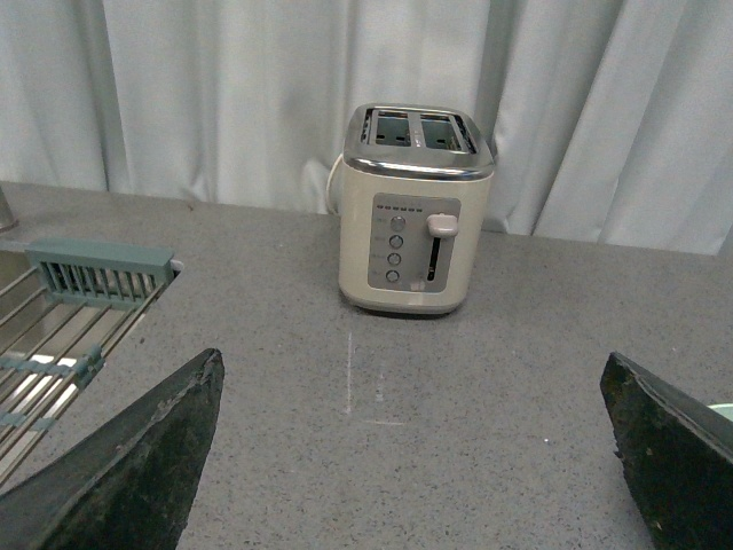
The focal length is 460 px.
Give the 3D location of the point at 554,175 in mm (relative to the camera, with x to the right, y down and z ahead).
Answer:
(276, -154, 665)

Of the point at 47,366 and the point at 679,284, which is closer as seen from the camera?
the point at 47,366

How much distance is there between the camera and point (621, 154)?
0.617 metres

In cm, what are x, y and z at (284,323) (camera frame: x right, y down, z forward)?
(-9.0, 4.6, 50.6)

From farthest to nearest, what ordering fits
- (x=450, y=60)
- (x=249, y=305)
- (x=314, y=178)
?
(x=314, y=178) > (x=450, y=60) > (x=249, y=305)

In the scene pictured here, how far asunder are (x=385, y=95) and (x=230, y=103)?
225 mm

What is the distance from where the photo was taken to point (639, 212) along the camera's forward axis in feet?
2.204

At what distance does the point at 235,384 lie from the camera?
426mm

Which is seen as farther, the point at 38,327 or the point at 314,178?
the point at 314,178

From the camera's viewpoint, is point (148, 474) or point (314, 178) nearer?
point (148, 474)

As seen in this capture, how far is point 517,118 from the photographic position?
60.3 centimetres

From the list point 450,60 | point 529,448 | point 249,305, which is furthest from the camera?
point 450,60

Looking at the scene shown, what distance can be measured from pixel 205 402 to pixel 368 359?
1.252ft

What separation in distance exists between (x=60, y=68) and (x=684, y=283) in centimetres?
93.6

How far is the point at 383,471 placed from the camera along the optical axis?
358mm

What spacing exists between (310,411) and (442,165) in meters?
0.254

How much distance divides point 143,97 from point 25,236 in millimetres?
261

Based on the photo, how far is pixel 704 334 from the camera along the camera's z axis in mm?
534

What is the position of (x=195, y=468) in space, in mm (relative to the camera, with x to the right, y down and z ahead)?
(-32, 35, 86)

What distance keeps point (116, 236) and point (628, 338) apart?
0.687 m

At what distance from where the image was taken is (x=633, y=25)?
534 mm

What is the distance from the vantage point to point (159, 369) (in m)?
0.438

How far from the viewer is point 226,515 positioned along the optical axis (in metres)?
0.321
